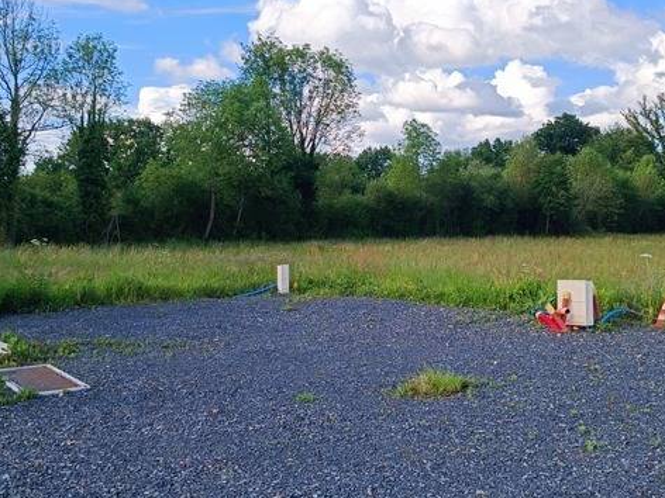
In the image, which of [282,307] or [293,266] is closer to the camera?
[282,307]

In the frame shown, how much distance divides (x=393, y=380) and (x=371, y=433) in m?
1.55

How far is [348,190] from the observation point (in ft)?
114

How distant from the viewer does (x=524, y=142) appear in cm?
3988

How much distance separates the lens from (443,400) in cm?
551

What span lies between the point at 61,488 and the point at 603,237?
105 ft

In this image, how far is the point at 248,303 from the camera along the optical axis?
11219mm

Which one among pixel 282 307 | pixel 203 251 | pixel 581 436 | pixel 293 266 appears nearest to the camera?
pixel 581 436

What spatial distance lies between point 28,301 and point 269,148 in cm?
2002

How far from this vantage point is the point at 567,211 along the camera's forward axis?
36.3 m

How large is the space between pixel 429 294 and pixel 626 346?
410cm

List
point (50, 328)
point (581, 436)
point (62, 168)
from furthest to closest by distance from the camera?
point (62, 168), point (50, 328), point (581, 436)

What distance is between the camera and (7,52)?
23513mm

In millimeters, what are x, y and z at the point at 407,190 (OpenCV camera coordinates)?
(3102, -2400, 32620)

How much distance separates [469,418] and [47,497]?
252 centimetres

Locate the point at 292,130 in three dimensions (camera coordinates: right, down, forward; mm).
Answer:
(-1900, -5694, 38348)

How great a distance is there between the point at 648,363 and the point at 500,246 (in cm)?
1402

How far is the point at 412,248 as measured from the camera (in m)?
19.6

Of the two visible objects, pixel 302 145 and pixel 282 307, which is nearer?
pixel 282 307

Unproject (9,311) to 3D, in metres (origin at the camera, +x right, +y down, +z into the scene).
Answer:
(-4.08, 0.79, 10.38)

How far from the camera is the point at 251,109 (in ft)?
98.1

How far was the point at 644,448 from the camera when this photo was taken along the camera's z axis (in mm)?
4277

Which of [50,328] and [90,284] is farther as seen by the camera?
[90,284]
